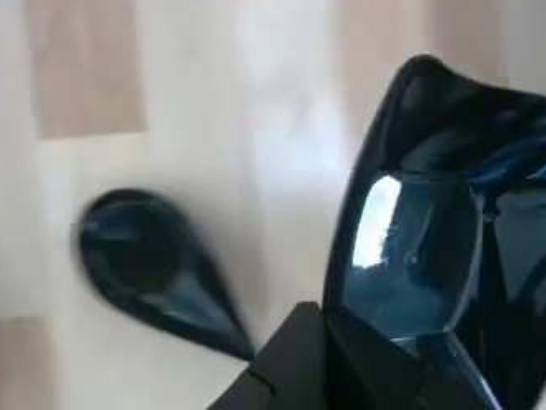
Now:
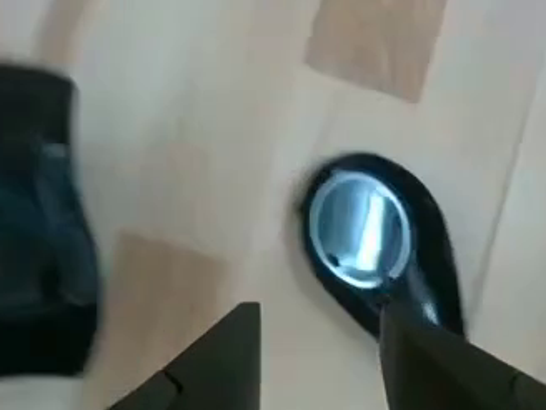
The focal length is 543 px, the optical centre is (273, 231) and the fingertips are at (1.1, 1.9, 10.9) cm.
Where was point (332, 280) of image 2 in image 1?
[125, 299]
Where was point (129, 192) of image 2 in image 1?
out of view
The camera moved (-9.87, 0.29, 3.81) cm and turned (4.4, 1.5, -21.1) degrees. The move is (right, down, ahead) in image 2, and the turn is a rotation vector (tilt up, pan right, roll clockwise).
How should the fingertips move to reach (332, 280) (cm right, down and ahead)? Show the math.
Match in image 1: (125, 299)
Lens distortion: small
With the camera's turn undone = (125, 299) rotated by (-4.4, -1.5, 21.1) degrees = (86, 280)
Parallax in x = 86 − 332 = -246 px
Pixels from centre = 86 − 273 = -187 px
Depth = (focal length × move right − pixels from centre × move ahead) / parallax = (543 × (-9.87) − (-187) × 3.81) / (-246) = (-5359.41 − (-712.47)) / (-246) = -4646.94 / (-246) = 18.9 cm
Right of the camera = (x − centre x) × depth / focal length = (332 − 273) × 18.9 / 543 = 2.1 cm
Down from the camera = (y − centre y) × depth / focal length = (280 − 231) × 18.9 / 543 = 1.7 cm
From the fingertips = (right, down, depth) − fingertips = (2.1, 1.7, 18.9) − (1.1, 1.9, 10.9) = (1.0, -0.2, 8.0) cm
Is that point where the fingertips would close? no
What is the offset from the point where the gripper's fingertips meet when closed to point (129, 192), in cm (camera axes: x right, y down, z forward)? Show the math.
Match in image 1: out of view, so can't triangulate
Estimated depth ≈ 18.4 cm
Right of the camera = (x − centre x) × depth / focal length = (129 − 273) × 18.4 / 543 = -4.9 cm
Down from the camera = (y − centre y) × depth / focal length = (192 − 231) × 18.4 / 543 = -1.3 cm
From the fingertips = (right, down, depth) − fingertips = (-4.9, -1.3, 18.4) − (1.1, 1.9, 10.9) = (-6.0, -3.2, 7.5) cm
Is that point where the fingertips would close? no
